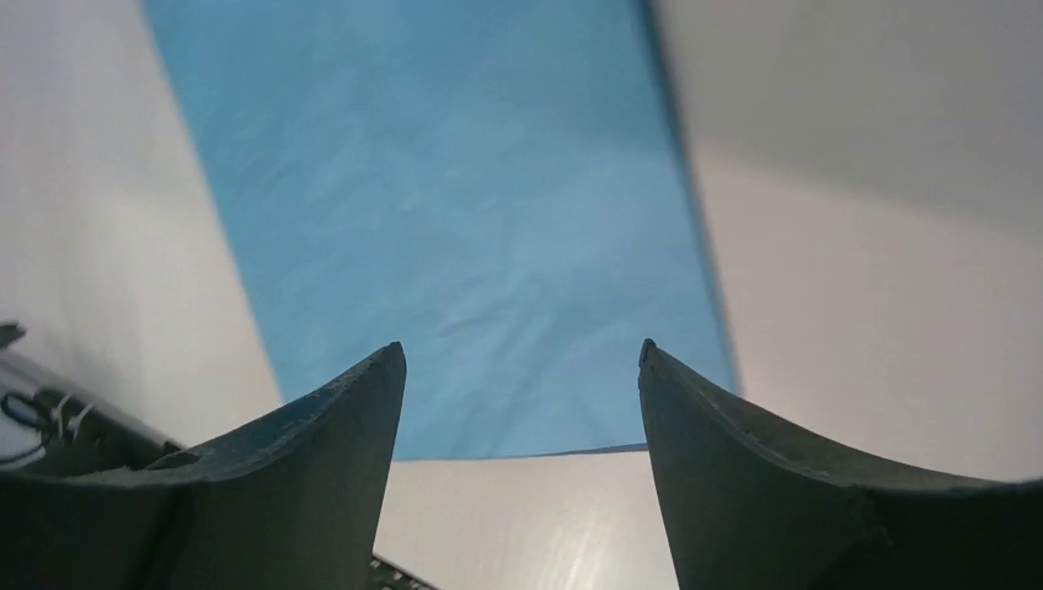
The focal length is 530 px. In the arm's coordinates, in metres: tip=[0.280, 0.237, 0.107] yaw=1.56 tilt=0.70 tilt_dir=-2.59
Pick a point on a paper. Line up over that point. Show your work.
Paper: at (467, 220)
Going straight down, the gripper lands at: (613, 271)
Offset right in the image ≈ -0.073 m
Offset up in the image ≈ 0.017 m
Image right, in the arm's axes = (cos(yaw), sin(yaw)) = (cos(1.56), sin(1.56)) = (0.011, 1.000)
Image up, in the arm's axes = (-sin(yaw), cos(yaw)) = (-1.000, 0.011)
Move = offset right × image right + offset up × image up = -0.073 × (0.011, 1.000) + 0.017 × (-1.000, 0.011) = (-0.018, -0.073) m
Target = tip + move = (0.280, 0.237) + (-0.018, -0.073) = (0.262, 0.164) m
Length of the move = √((-0.018)² + (-0.073)²) = 0.075 m
Lined up before moving (within 0.02 m)? 0.075 ≥ 0.02, so no
